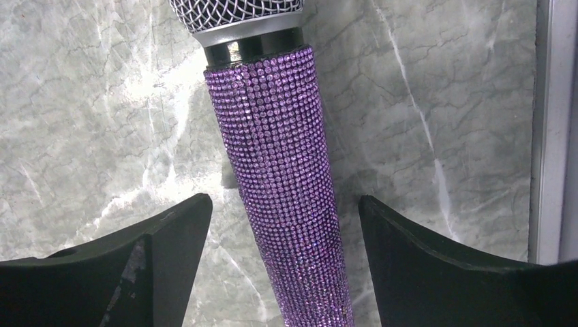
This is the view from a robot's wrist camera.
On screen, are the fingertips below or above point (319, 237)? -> Above
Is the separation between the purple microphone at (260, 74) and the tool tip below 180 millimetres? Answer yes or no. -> Yes
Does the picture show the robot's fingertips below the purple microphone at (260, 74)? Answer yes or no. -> Yes
